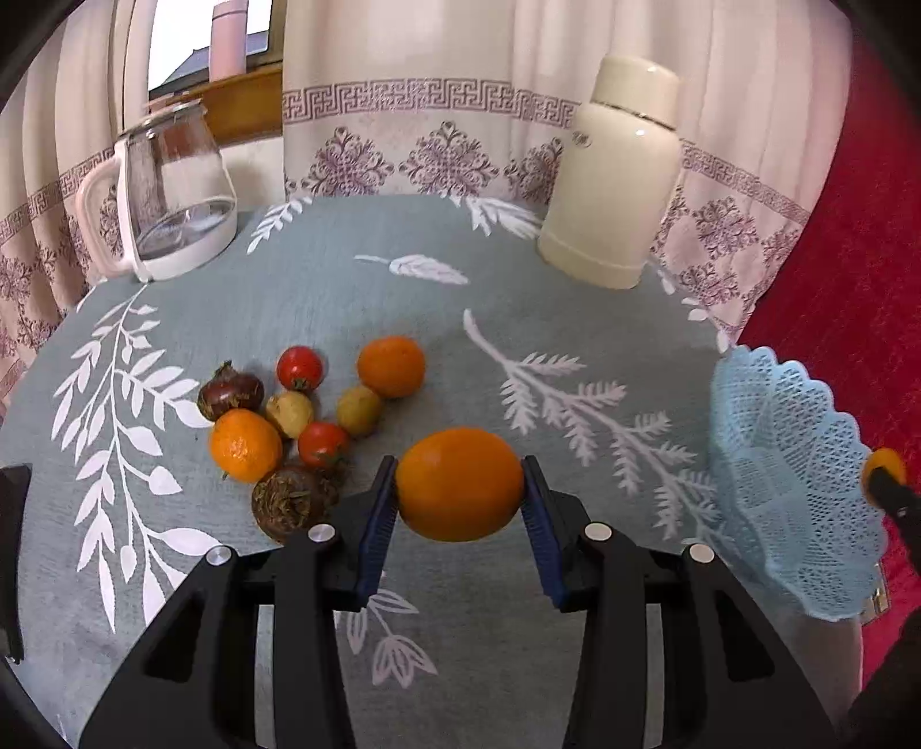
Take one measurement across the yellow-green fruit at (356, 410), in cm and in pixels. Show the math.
True size ≈ 2.3 cm
Opposite edges: (338, 402), (378, 420)
Size in the image = √((378 − 338)² + (420 − 402)²) = 44 px
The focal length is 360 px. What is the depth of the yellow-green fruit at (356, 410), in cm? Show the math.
Depth = focal length × true size / size in the image = 360 × 2.3 / 44 = 18.8 cm
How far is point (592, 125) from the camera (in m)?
0.246
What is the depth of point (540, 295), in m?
0.303
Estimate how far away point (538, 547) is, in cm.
8.5
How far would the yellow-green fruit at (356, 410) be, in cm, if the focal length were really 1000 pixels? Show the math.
Depth = focal length × true size / size in the image = 1000 × 2.3 / 44 = 52.3 cm
